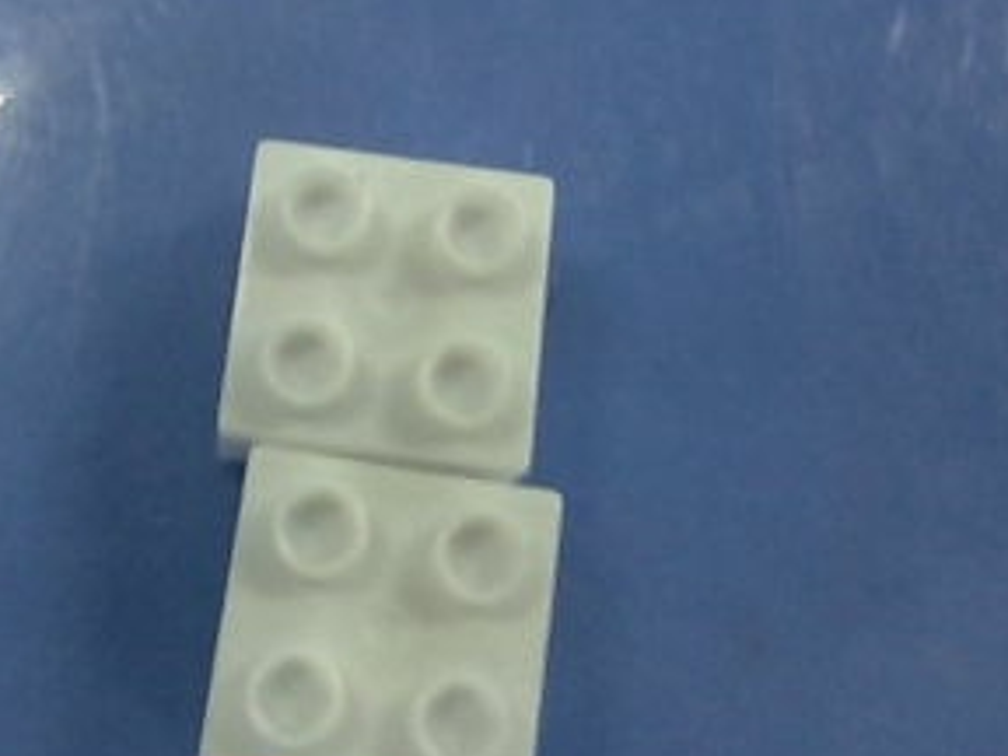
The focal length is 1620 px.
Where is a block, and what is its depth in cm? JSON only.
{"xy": [379, 663], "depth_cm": 15.8}
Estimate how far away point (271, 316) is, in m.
0.167
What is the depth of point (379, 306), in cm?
16.8
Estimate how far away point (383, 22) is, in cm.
19.6
